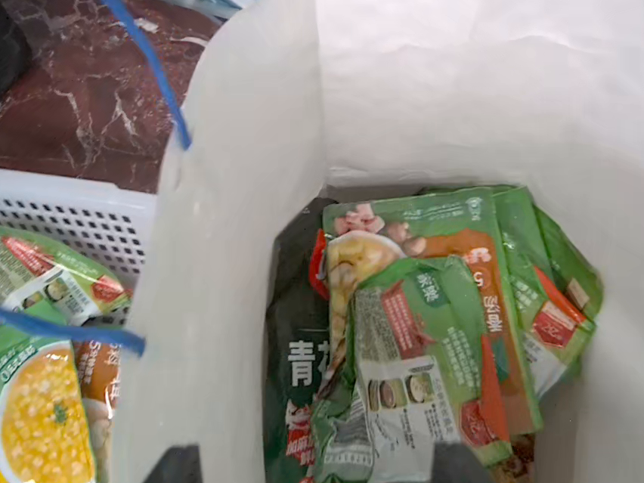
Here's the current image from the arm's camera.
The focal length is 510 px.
Determine whether the dark-green pouch at (x=292, y=360) is positioned at a distance of less than 70cm from the camera. Write 1 for yes and 0 for no.

1

Determine whether the spot at pixel (x=312, y=290) is positioned at a distance of less than 50cm from the camera. Write 1 for yes and 0 for no.

1

Determine whether the spot at pixel (x=304, y=72) is positioned at a distance of less than 20cm from the camera. Write 1 for yes and 0 for no.

0

Determine whether the spot at pixel (x=106, y=272) is positioned at a distance of less than 17cm from the camera. Write 1 for yes and 0 for no.

0

Determine whether the spot at pixel (x=327, y=415) is positioned at a distance of less than 42cm from the camera. Write 1 for yes and 0 for no.

1

Determine whether the spot at pixel (x=54, y=258) is positioned at a distance of less than 20cm from the camera. Write 1 for yes and 0 for no.

0

Along the viewing direction, how far away is the spot at pixel (x=592, y=383)?

33.5cm

Depth of the spot at pixel (x=351, y=466) from the viewer?

31.3cm

